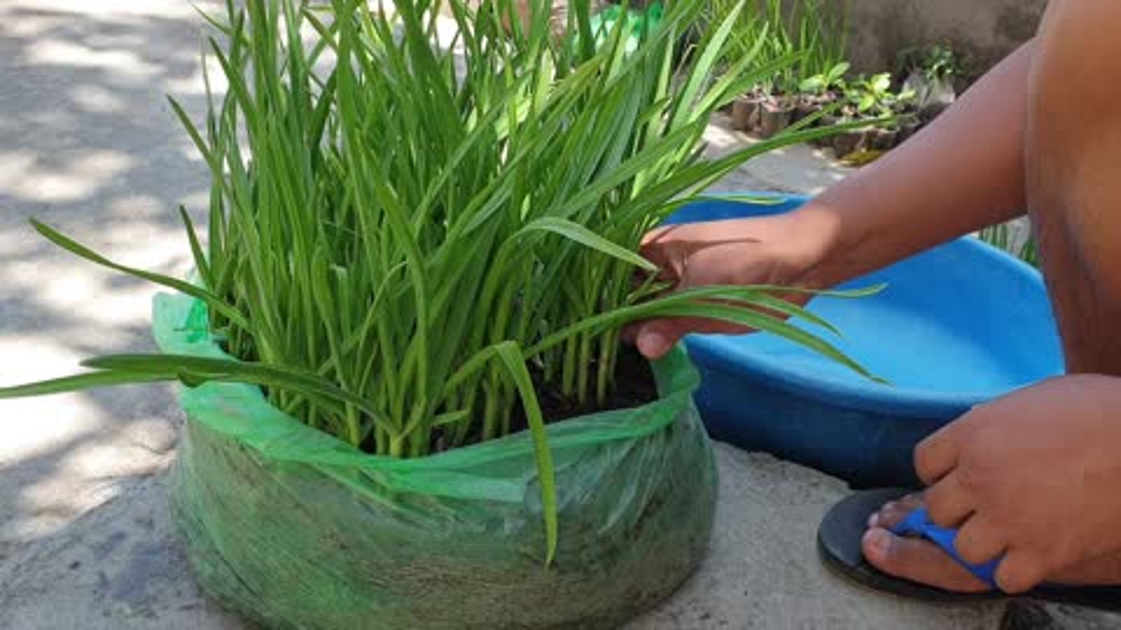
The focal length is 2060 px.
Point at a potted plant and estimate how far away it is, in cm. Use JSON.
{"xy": [930, 78], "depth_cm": 325.3}
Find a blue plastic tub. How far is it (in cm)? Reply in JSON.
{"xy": [897, 337], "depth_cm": 236.8}
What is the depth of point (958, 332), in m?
2.353
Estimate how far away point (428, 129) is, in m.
1.589
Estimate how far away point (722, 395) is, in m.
1.969
